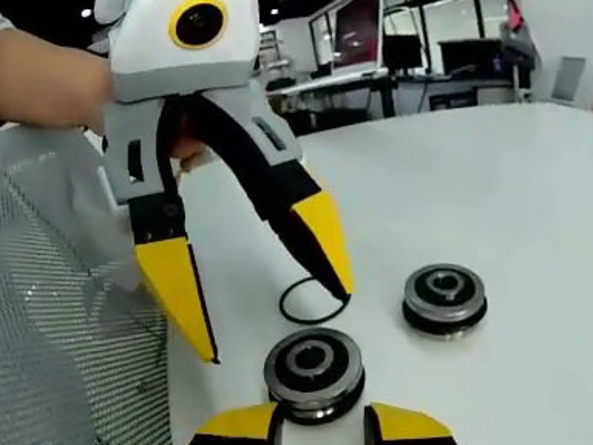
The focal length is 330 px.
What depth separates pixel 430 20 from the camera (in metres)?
3.195

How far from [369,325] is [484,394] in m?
0.071

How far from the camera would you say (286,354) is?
133 millimetres

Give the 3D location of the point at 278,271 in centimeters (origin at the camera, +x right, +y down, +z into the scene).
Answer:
(-1.3, 3.4, 22.8)

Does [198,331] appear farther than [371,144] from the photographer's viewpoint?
No

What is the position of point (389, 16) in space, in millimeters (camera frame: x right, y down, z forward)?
(1179, -2801, 3615)

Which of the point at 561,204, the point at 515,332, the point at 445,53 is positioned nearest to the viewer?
the point at 515,332

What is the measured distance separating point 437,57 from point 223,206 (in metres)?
3.973

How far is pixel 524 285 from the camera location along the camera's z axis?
0.158m

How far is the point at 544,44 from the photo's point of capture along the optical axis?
5.075 feet

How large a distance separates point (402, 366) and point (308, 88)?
2.188 ft

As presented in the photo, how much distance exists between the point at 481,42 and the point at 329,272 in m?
3.312

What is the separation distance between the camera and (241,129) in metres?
0.158

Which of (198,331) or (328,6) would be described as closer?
(198,331)

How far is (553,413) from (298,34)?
17.097 ft

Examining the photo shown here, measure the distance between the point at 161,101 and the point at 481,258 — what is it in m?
0.215

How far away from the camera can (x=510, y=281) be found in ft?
0.538

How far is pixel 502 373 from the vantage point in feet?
0.371

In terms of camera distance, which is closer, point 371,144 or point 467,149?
point 467,149

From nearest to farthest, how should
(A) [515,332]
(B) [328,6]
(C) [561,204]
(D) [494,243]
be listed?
(A) [515,332]
(D) [494,243]
(C) [561,204]
(B) [328,6]

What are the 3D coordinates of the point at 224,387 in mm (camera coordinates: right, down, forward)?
(-37, 80, 143)

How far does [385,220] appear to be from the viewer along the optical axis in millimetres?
267

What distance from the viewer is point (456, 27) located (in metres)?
2.895
